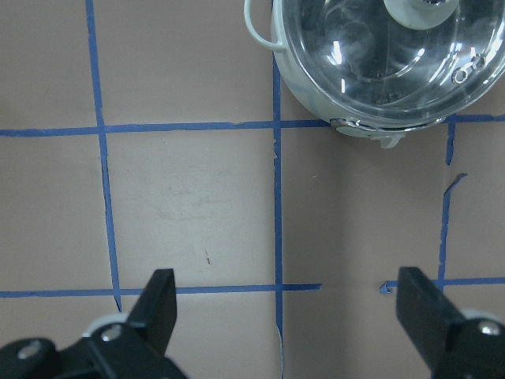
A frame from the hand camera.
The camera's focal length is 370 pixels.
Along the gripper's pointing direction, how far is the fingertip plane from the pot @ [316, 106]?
Roughly 10.9 inches.
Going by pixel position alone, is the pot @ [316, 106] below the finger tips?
No.
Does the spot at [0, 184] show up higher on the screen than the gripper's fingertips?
Yes.
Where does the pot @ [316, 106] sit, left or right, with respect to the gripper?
The pot @ [316, 106]? right.
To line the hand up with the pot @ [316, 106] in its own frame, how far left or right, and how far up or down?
You'd move 1.8 inches right and 2.9 inches up.
